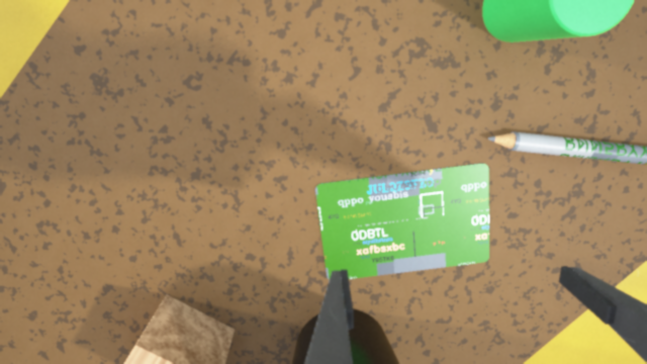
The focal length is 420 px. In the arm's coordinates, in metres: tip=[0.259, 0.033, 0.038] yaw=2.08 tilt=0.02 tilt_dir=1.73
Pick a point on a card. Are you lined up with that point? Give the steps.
Card: at (405, 220)
Going straight down, the gripper lands at: (409, 210)
Error right in the picture ~ -0.002 m
Error up in the picture ~ -0.006 m
Picture right, in the arm's axes = (cos(yaw), sin(yaw)) = (cos(2.08), sin(2.08)) = (-0.487, 0.873)
Picture up, in the arm's axes = (-sin(yaw), cos(yaw)) = (-0.873, -0.487)
Move = error right * picture right + error up * picture up = -0.002 * (-0.487, 0.873) + (-0.006) * (-0.873, -0.487) = (0.006, 0.001) m
Target = tip + move = (0.259, 0.033) + (0.006, 0.001) = (0.265, 0.034) m
Distance to move = sqrt(0.006**2 + 0.001**2) = 0.006 m
Lined up (within 0.02 m)? 0.006 < 0.02, so yes
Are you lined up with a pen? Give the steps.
Pen: at (572, 148)
Going straight down, the gripper lands at: (409, 210)
Error right in the picture ~ 0.073 m
Error up in the picture ~ 0.032 m
Picture right, in the arm's axes = (cos(yaw), sin(yaw)) = (cos(2.08), sin(2.08)) = (-0.487, 0.873)
Picture up, in the arm's axes = (-sin(yaw), cos(yaw)) = (-0.873, -0.487)
Move = error right * picture right + error up * picture up = 0.073 * (-0.487, 0.873) + 0.032 * (-0.873, -0.487) = (-0.063, 0.048) m
Target = tip + move = (0.259, 0.033) + (-0.063, 0.048) = (0.196, 0.081) m
Distance to move = sqrt((-0.063)**2 + 0.048**2) = 0.079 m
Lined up (within 0.02 m)? 0.079 >= 0.02, so no
